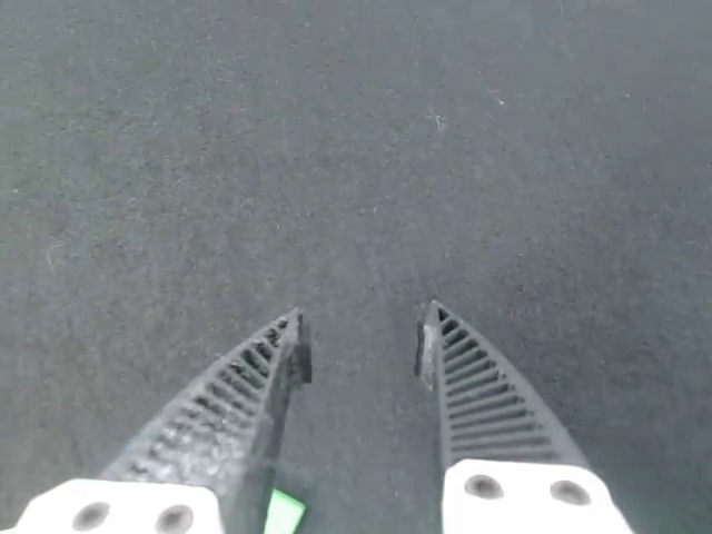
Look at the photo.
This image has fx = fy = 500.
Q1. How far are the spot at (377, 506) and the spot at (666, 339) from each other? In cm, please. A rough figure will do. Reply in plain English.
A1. The 3D distance between the spot at (377, 506) and the spot at (666, 339) comes to 11 cm.

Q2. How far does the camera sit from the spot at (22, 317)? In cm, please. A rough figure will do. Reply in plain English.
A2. The z-distance from the camera to the spot at (22, 317) is 19 cm.

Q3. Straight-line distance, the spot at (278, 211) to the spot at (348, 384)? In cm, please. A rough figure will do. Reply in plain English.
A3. Going straight from the spot at (278, 211) to the spot at (348, 384) covers 7 cm.

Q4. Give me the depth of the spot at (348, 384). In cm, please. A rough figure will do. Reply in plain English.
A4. In camera coordinates, the spot at (348, 384) has a depth of 17 cm.

